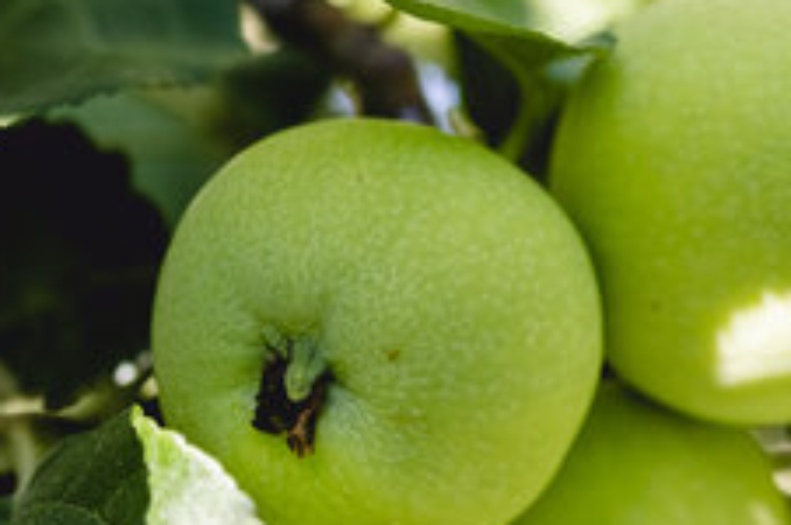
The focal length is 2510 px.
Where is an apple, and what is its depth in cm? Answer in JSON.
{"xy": [764, 201], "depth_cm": 30.7}
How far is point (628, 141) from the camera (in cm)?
31.4
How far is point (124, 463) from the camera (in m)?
0.293
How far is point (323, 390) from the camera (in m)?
0.292
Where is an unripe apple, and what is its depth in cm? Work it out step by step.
Location: (379, 337)
Endpoints: (194, 201), (554, 467)
Apparent span = sqrt((554 - 194)^2 + (467 - 201)^2) = 448 px
Actual span: about 5.2 cm
Depth = focal length * actual span / apparent span = 2510 * 5.2 / 448 = 29.1 cm
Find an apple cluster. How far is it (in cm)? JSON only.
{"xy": [512, 323], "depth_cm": 29.1}
